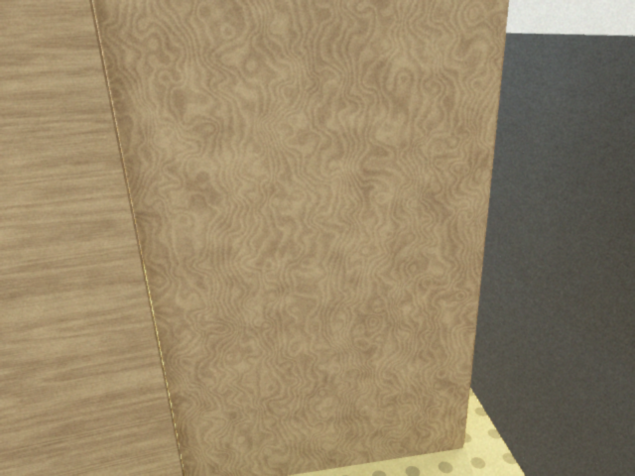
point 122,122 depth estimate: 33.8 cm
depth order point 477,390 vs point 409,116 - farther: Point 477,390
point 104,463 z-depth: 42.5 cm
